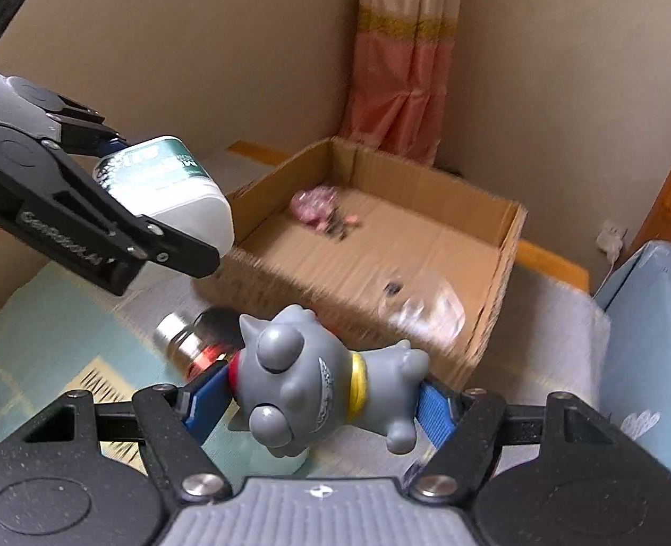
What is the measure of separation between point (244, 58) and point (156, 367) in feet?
1.777

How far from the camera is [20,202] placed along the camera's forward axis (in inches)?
3.81

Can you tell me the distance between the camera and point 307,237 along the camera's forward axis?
411 millimetres

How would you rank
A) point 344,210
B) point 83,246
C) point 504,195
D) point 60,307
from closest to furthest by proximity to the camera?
point 83,246
point 60,307
point 344,210
point 504,195

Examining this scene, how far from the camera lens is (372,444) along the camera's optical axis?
27.4cm

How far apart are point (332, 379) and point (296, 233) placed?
30.9 cm

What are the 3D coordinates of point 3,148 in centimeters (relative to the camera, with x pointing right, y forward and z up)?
(-11.8, 9.9, 4.6)

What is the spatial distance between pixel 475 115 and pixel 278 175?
0.920 m

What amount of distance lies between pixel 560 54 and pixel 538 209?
50.4 cm

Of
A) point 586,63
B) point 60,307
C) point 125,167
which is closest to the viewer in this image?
point 125,167

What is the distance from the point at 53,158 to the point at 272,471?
0.752 feet

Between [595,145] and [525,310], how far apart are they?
2.914ft

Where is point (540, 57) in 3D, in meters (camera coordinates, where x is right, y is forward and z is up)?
(0.581, 0.884, 0.607)

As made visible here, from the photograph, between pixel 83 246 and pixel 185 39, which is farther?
pixel 185 39

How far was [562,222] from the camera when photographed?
112.8cm

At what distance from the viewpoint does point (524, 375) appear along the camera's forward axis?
330mm

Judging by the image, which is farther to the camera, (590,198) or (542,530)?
(590,198)

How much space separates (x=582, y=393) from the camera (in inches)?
12.54

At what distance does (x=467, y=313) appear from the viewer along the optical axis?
357mm

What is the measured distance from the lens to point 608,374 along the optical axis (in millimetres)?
742

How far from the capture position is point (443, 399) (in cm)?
10.7

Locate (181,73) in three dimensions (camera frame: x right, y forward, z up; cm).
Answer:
(-22.4, 49.7, 29.6)

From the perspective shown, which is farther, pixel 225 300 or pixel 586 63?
pixel 586 63
